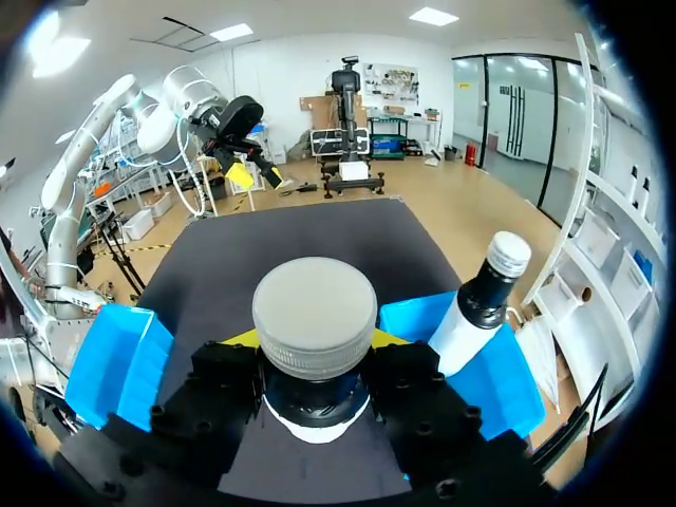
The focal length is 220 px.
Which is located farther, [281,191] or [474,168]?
[474,168]

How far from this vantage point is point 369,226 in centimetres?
54.1

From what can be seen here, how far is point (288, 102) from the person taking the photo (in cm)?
334.2

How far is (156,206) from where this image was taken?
7.849 feet

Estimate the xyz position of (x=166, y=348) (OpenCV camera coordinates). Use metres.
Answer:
(-0.261, 0.165, 0.270)

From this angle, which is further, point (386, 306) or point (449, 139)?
point (449, 139)

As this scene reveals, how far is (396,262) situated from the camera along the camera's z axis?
1.415 ft

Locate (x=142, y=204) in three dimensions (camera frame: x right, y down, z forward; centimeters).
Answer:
(-286.0, -67.1, 256.5)

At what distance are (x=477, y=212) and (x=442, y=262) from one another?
2203 mm

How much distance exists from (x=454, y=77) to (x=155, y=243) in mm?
5812

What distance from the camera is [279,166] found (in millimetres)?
3606

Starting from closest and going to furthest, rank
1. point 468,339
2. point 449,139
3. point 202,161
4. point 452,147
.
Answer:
point 468,339 < point 202,161 < point 452,147 < point 449,139

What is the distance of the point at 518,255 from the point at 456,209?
2.375 m

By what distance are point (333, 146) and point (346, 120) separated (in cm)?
119.9

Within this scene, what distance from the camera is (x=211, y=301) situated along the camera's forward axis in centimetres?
37.2

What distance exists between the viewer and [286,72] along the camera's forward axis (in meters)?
2.977

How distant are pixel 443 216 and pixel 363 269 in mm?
1969

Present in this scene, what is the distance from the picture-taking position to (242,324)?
33.4 cm

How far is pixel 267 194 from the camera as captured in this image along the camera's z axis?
2.672 meters

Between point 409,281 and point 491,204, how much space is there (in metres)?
2.666

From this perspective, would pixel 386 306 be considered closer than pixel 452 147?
Yes

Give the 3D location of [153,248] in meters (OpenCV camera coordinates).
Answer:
(-1.847, 0.015, 1.883)

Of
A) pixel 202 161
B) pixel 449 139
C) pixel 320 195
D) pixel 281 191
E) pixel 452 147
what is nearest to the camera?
pixel 202 161
